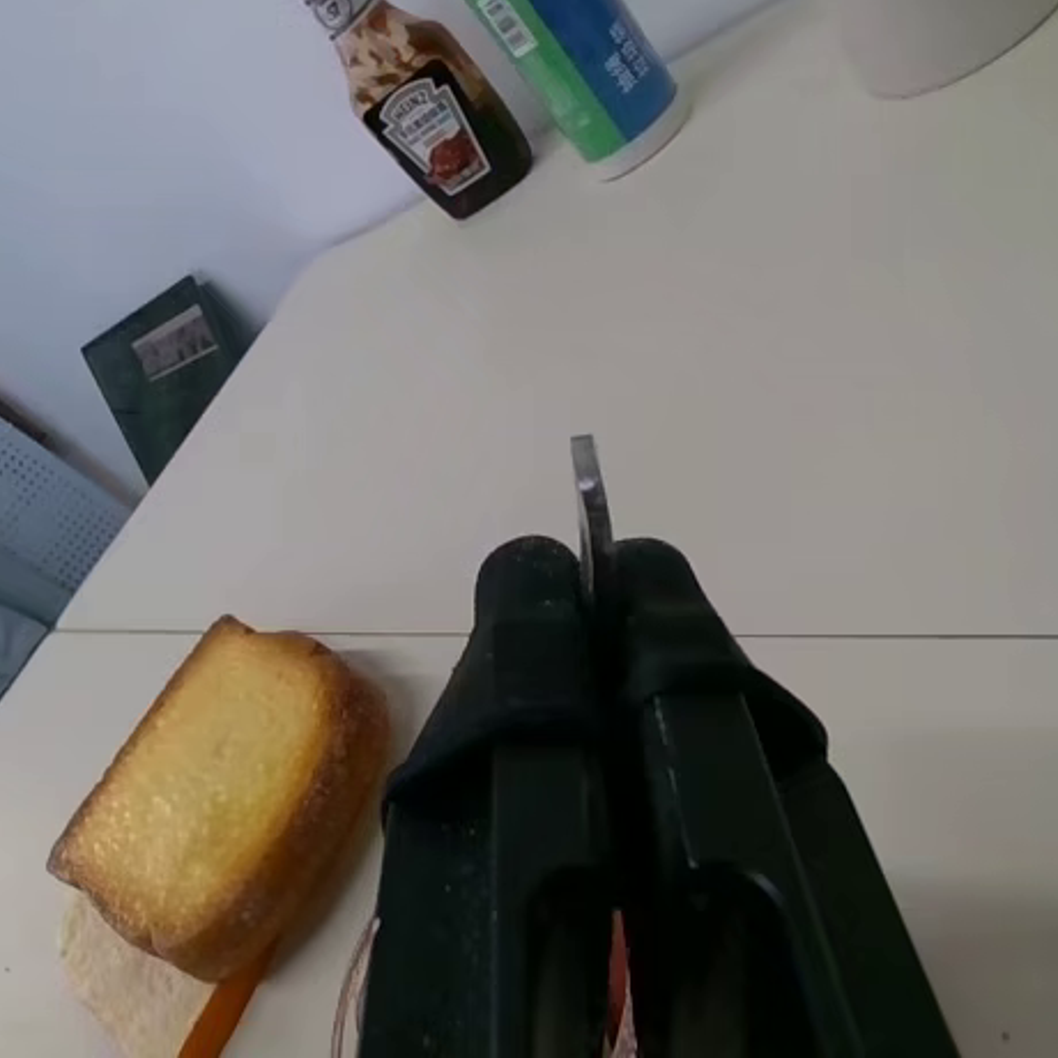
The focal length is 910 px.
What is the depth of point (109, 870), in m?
0.305
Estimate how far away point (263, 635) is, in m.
0.343
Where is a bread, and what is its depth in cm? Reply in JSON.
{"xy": [228, 803], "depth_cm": 28.5}
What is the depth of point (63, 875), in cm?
32.7
